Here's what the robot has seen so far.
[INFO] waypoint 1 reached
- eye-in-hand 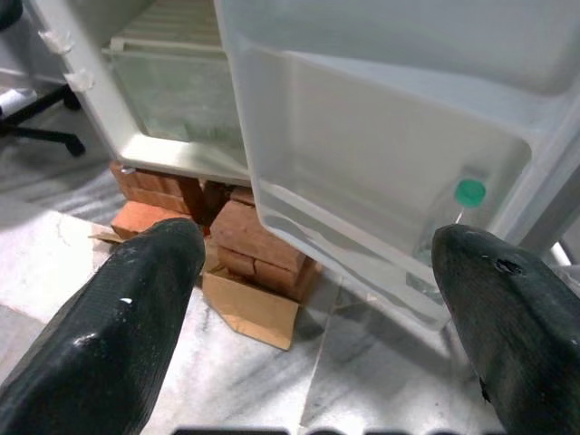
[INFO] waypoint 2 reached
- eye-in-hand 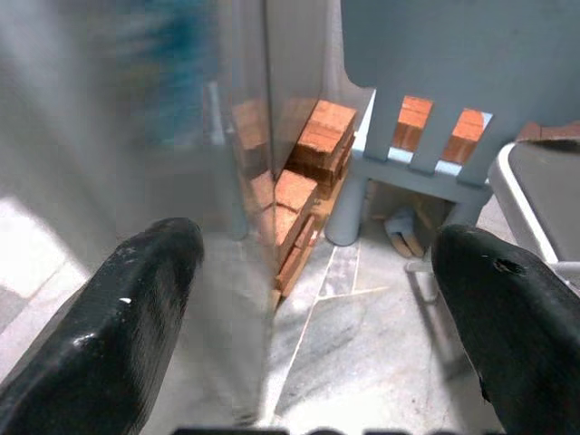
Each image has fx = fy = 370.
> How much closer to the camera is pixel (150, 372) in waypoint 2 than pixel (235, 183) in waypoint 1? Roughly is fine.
0.78 m
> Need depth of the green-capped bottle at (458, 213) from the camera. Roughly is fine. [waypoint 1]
0.43 m
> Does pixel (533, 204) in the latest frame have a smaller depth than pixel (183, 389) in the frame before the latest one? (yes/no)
yes
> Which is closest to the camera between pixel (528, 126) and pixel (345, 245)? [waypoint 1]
pixel (528, 126)
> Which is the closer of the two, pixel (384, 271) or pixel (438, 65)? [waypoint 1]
pixel (438, 65)
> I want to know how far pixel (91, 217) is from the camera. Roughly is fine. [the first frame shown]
1.09 m
